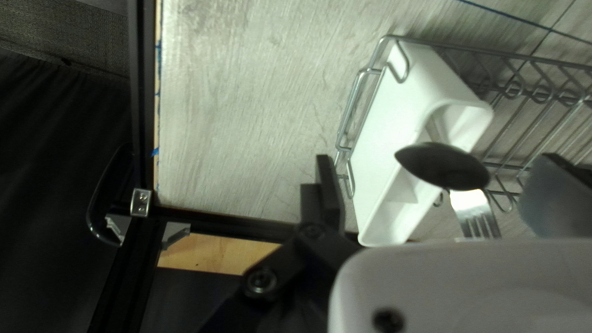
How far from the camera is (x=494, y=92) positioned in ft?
1.029

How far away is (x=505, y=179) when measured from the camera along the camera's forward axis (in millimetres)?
397

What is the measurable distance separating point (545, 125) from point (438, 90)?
0.218m

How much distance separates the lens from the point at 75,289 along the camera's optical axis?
0.702m

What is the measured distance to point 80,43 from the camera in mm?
1190

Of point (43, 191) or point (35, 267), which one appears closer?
point (35, 267)

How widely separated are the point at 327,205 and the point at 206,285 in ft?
2.529

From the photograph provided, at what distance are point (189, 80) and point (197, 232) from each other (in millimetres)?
206

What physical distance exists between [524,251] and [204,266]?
0.501m

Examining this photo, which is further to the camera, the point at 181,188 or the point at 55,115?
the point at 55,115

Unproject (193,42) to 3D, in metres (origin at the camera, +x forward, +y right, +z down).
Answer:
(0.273, -0.081, -0.100)

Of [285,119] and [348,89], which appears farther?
[285,119]

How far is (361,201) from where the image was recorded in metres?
0.295

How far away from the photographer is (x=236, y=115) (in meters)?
0.323

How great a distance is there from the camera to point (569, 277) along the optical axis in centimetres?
7.3

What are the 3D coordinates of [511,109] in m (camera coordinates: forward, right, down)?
(0.327, 0.216, -0.054)

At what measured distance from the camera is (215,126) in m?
0.331

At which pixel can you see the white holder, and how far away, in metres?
[385,160], 0.250 metres
